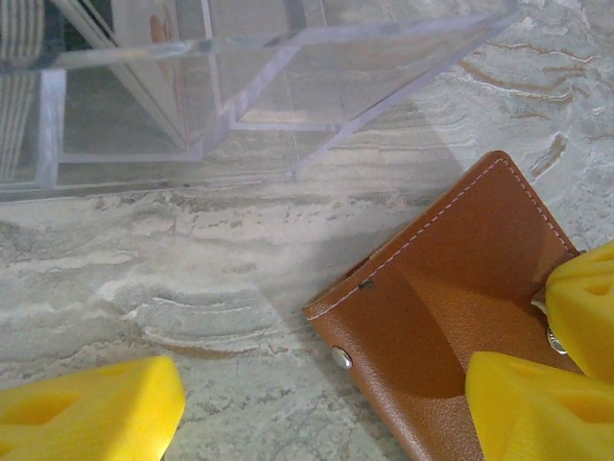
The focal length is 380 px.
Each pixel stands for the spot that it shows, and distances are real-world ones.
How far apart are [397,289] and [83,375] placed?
0.239ft

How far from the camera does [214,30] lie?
113 millimetres

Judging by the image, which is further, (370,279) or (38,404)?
(370,279)

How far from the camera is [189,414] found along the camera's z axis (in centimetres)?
9.2

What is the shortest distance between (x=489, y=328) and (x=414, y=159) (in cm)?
5.6

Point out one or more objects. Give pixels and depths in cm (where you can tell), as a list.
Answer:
- clear acrylic box (241,86)
- metal snap (341,358): 9.3 cm

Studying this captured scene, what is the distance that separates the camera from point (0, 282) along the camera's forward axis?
0.285 feet

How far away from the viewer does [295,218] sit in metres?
0.11

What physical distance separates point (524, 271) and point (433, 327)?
34 millimetres

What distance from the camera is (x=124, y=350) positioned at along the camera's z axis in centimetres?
9.1

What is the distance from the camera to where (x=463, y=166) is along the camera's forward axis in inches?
5.02

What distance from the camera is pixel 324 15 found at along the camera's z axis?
12.4 centimetres

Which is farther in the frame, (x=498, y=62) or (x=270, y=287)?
(x=498, y=62)

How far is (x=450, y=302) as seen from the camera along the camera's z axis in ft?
0.33

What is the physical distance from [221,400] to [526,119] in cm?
14.0

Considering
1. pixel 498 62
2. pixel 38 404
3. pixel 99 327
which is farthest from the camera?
pixel 498 62

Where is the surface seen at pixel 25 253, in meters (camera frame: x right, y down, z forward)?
(-0.069, 0.005, 0.089)

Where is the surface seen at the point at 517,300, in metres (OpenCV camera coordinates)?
(0.057, 0.019, 0.104)
